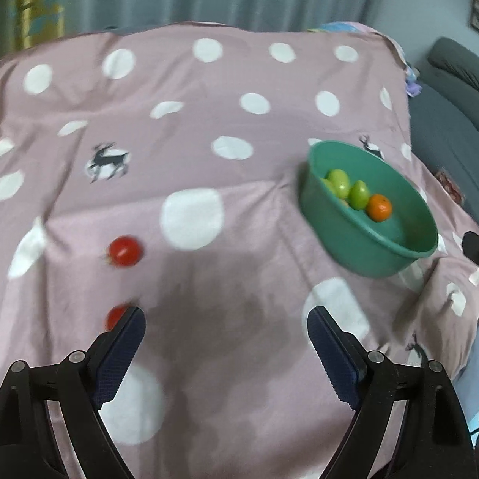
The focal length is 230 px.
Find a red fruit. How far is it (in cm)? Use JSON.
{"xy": [125, 251], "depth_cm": 19.8}
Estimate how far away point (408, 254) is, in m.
0.177
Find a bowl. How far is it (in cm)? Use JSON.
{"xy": [369, 248], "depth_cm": 19.9}
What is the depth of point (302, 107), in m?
0.484
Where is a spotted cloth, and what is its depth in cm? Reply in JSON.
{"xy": [173, 137], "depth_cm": 35.4}
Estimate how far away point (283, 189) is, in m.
0.267
